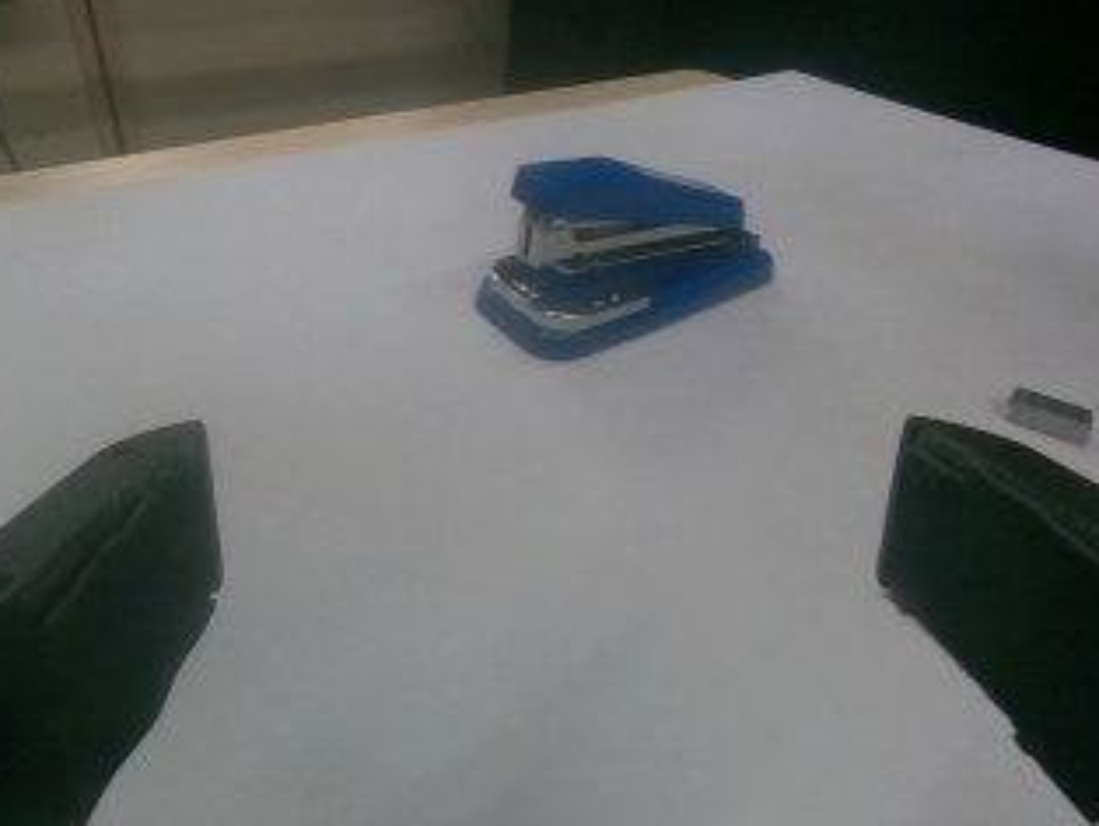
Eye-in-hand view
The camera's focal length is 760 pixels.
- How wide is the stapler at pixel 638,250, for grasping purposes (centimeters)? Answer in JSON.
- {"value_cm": 7.0}
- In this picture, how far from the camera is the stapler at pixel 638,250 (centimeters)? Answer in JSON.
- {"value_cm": 30.1}
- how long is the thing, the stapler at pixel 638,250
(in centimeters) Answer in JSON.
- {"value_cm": 11.2}
